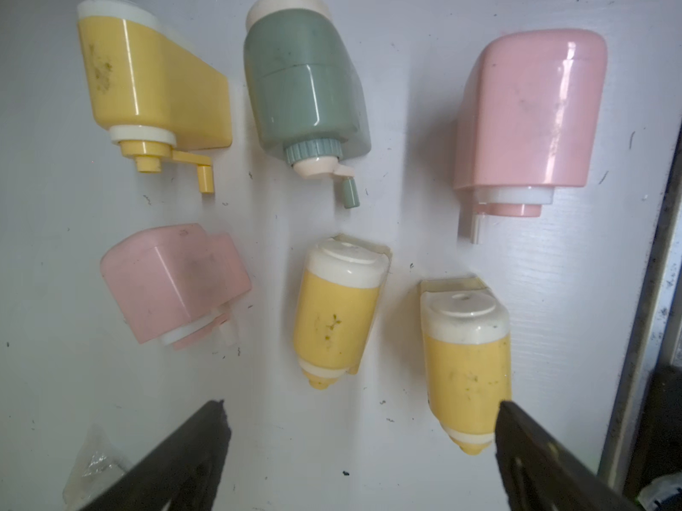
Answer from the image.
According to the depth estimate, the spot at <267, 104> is fifteen centimetres from the camera.
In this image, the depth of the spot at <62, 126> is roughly twenty-nine centimetres.
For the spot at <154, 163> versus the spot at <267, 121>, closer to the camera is the spot at <267, 121>.
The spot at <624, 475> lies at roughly twenty centimetres from the camera.
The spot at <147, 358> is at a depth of thirty-one centimetres.
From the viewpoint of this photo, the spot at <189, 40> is twenty-four centimetres away.
